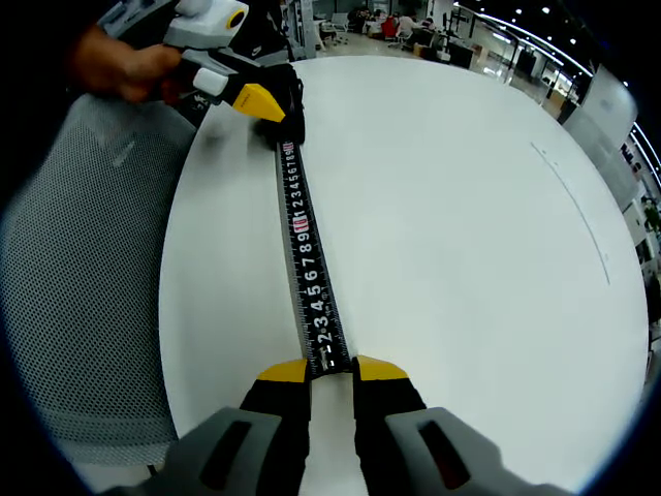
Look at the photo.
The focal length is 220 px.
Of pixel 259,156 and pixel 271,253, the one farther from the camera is pixel 259,156.
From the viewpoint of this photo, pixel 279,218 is 17.5 cm away.
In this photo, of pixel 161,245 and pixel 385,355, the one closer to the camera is pixel 385,355.
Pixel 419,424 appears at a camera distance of 5.0 cm.
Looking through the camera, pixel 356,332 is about 13.6 cm away.
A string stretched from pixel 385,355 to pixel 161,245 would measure 25.1 cm.
